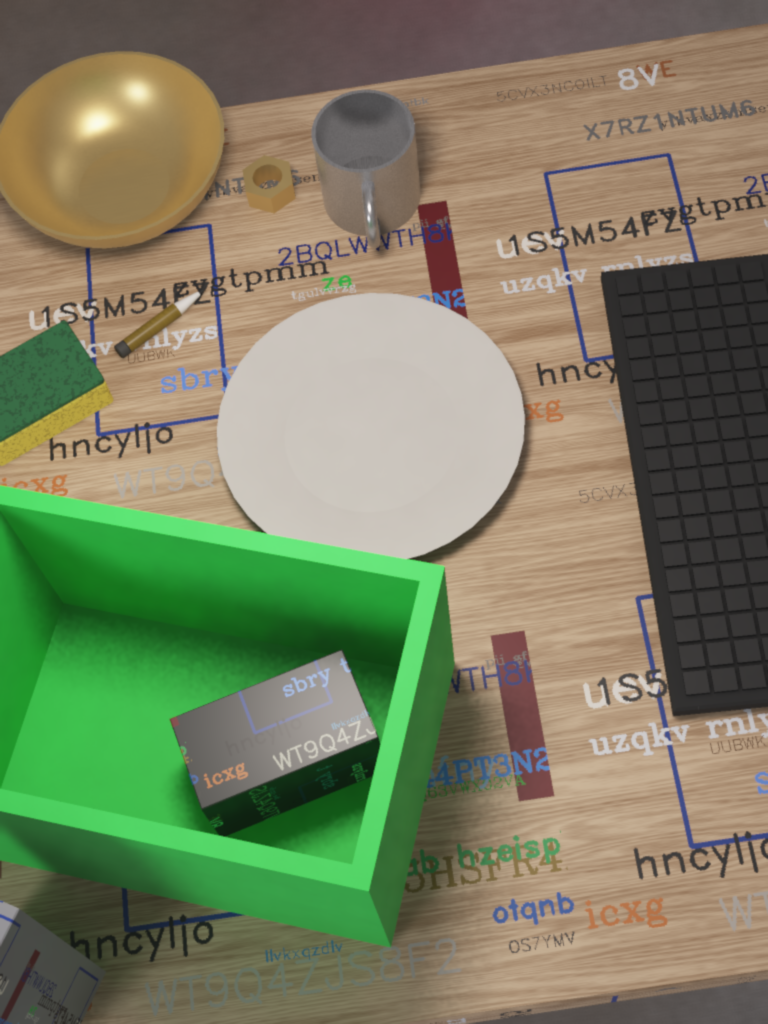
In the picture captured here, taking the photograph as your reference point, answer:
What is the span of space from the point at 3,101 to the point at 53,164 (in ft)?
3.106

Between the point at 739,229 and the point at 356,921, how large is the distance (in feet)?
2.046

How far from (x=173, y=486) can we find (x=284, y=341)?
141mm

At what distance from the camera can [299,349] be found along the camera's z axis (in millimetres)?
1219

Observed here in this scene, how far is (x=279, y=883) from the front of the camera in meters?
0.919

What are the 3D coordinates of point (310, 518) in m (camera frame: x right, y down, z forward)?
(-0.054, 0.005, 1.158)

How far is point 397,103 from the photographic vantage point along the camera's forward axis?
4.029 feet

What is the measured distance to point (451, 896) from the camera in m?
1.043

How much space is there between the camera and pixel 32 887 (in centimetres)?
106.7

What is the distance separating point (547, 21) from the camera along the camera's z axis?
2.170 meters

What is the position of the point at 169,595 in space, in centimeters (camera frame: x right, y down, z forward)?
(-14.7, 5.7, 108.4)

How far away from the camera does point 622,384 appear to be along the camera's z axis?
46.55 inches

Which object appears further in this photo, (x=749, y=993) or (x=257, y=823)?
(x=749, y=993)

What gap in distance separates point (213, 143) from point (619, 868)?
2.141 ft

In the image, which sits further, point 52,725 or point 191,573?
point 52,725

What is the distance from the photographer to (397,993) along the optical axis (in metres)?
1.019

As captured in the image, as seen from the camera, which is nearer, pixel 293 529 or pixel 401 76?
pixel 293 529

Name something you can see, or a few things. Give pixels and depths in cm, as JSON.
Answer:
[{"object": "nut", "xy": [267, 173], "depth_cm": 129.8}, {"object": "box", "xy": [278, 744], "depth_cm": 101.6}]
